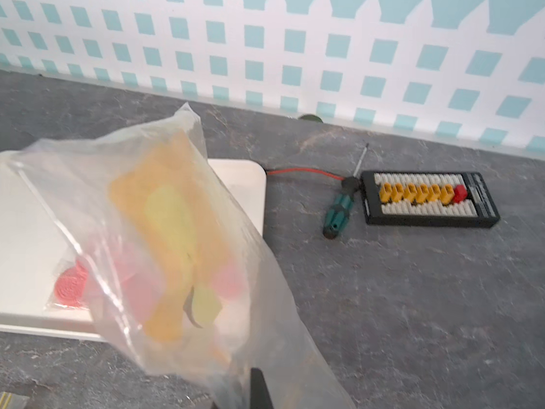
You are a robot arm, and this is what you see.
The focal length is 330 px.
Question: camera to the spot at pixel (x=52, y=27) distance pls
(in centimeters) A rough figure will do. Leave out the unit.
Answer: 55

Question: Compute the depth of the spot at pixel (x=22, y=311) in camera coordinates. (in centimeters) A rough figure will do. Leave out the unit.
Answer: 33

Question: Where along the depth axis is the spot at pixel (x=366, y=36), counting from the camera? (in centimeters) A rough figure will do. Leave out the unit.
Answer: 47

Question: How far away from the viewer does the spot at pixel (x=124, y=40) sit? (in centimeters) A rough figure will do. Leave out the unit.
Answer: 55

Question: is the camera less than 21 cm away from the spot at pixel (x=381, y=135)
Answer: No

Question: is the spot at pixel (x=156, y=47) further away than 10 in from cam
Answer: Yes

